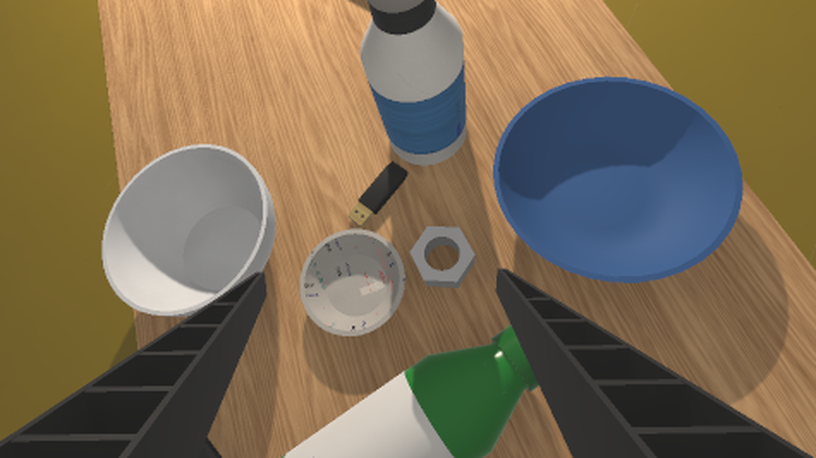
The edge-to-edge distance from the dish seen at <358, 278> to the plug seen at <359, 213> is 0.9 centimeters.
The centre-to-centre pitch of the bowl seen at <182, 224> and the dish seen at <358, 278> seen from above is 9.6 centimeters.
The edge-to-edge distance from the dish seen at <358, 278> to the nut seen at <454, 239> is 0.6 centimeters.
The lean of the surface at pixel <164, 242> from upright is 36°.
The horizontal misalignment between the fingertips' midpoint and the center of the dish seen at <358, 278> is 3.9 centimeters.
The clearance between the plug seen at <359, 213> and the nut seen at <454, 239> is 3.6 centimeters.
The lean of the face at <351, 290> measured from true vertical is 90°.
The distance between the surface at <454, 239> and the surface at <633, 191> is 10.7 centimeters.
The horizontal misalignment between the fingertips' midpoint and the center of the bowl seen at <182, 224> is 13.4 centimeters.
